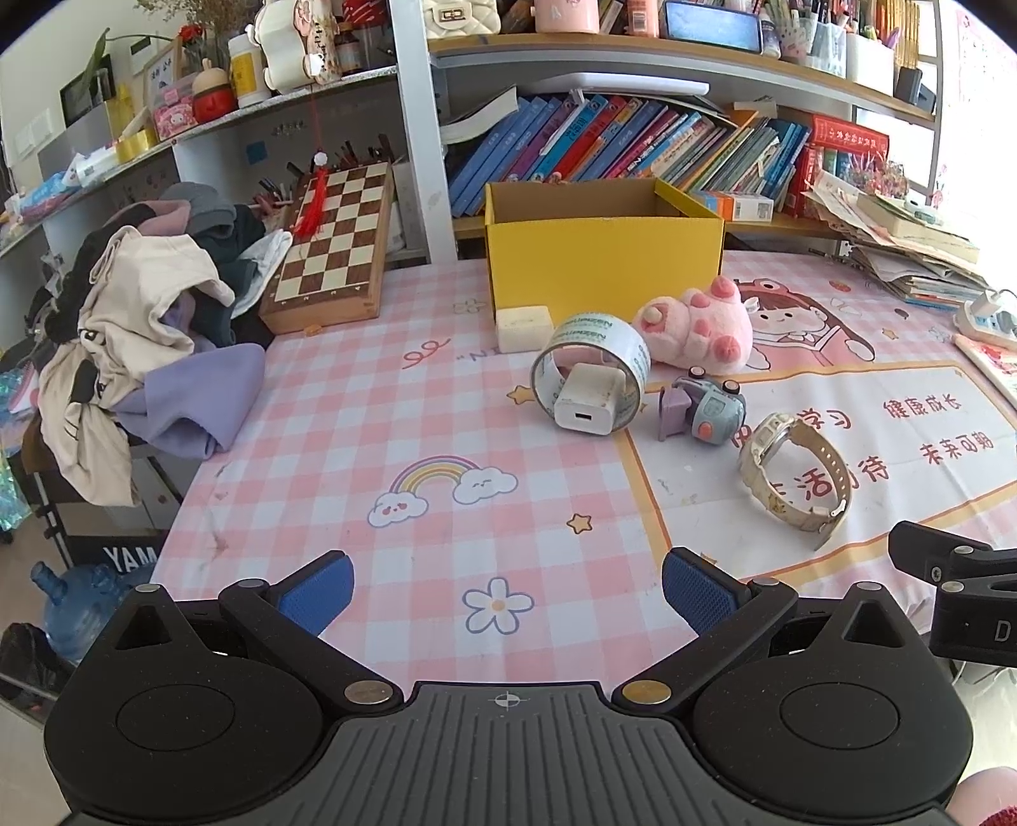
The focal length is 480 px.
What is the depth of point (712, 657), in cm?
6.6
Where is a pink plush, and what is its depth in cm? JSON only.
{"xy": [700, 328], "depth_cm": 35.9}
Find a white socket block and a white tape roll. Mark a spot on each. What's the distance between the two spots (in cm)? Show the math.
White socket block: at (591, 394), depth: about 33.7 cm
White tape roll: at (598, 331), depth: about 31.1 cm
Gap in the image plane: about 4.1 cm
Depth gap = 33.7 - 31.1 = 2.6 cm
Straight-line distance = sqrt(gap in the image plane^2 + depth gap^2) = sqrt(4.1^2 + 2.6^2) = 4.9 cm
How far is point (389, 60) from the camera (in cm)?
52.4
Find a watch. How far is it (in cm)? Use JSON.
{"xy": [778, 428], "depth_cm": 28.0}
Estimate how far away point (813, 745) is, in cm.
4.2
